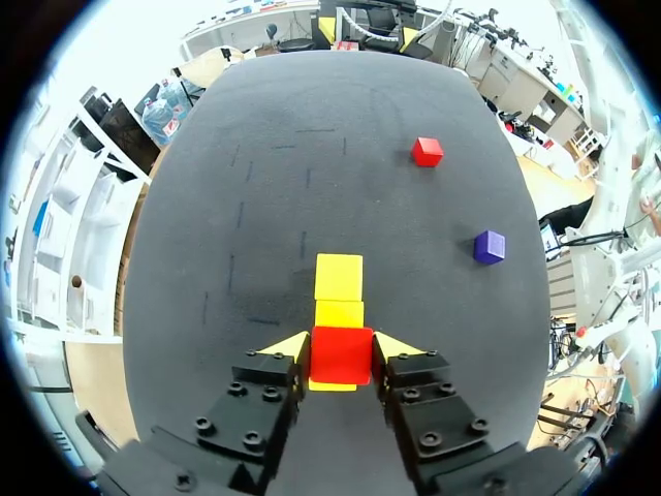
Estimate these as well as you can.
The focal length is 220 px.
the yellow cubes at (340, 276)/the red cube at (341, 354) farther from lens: the yellow cubes
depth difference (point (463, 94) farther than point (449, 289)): 12 cm
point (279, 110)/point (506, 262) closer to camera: point (506, 262)
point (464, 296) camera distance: 23 cm
